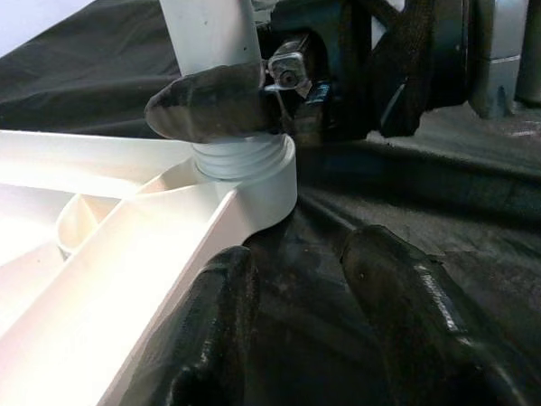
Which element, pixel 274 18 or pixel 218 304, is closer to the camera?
pixel 218 304

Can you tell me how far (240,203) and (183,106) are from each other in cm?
5.7

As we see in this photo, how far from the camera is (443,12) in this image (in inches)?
4.27

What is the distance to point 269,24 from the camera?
0.142 m

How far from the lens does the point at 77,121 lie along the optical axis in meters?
0.329

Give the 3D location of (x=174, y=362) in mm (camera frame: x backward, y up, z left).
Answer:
(-57, -25, 15)

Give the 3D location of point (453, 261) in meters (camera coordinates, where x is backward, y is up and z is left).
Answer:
(-0.177, -0.028, -0.088)

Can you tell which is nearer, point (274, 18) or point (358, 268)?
point (358, 268)

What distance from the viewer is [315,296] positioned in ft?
0.571

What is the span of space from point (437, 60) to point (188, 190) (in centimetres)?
12.1

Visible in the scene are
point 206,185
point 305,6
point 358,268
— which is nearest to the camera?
point 358,268

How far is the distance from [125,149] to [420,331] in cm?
20.2

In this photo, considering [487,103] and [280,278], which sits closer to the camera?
[487,103]

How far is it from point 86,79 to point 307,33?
0.342 m

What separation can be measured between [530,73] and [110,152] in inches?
8.35

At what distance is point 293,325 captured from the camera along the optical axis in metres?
0.164

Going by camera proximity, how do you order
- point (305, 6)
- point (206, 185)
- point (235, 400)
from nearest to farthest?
point (235, 400) < point (305, 6) < point (206, 185)

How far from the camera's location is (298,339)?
0.159m

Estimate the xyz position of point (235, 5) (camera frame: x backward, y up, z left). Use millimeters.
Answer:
(-141, 75, 13)

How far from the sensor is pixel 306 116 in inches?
5.26

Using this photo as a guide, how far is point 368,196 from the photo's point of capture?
0.215m

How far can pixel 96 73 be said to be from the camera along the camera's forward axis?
399 mm

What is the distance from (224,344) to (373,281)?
1.51 inches
